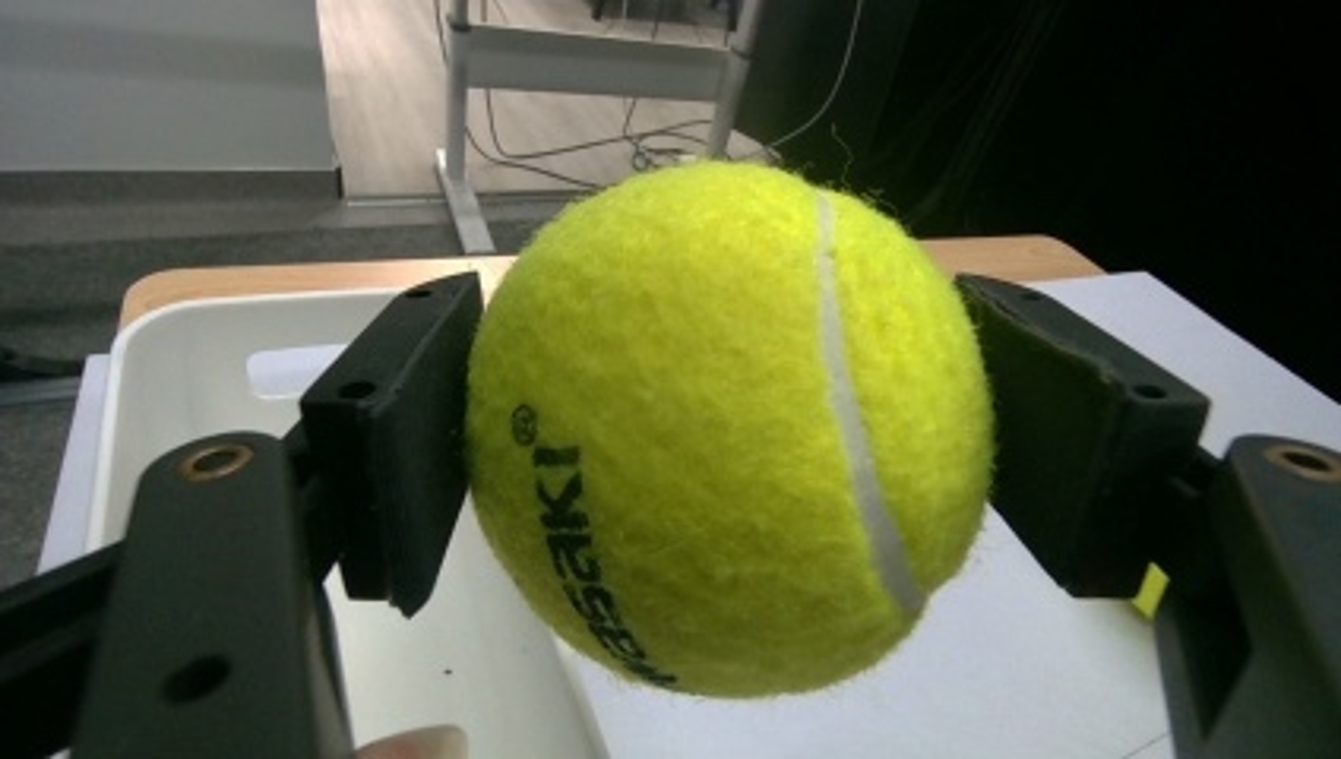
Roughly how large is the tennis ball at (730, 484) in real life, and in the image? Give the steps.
Real size ≈ 5.7 cm
Edge pixels: (730, 166), (730, 697)
Size in pixels = 697 - 166 = 531 px
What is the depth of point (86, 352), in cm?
117.6
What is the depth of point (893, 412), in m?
0.063
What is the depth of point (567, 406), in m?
0.065
